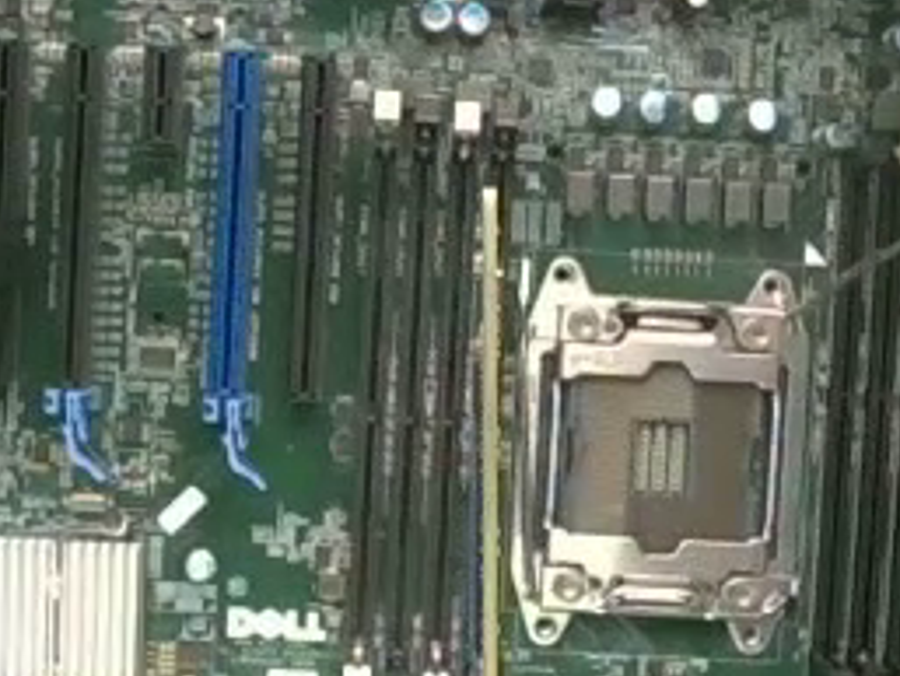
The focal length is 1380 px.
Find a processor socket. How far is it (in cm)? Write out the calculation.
Location: (656, 506)
Edge pixels: (654, 618), (665, 303)
Size in the image = √((665 − 654)² + (618 − 303)²) = 315 px
Actual size ≈ 8.4 cm
Depth = focal length × actual size / size in the image = 1380 × 8.4 / 315 = 36.8 cm
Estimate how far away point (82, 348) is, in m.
0.363
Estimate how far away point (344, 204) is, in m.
0.370
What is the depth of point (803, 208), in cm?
37.3
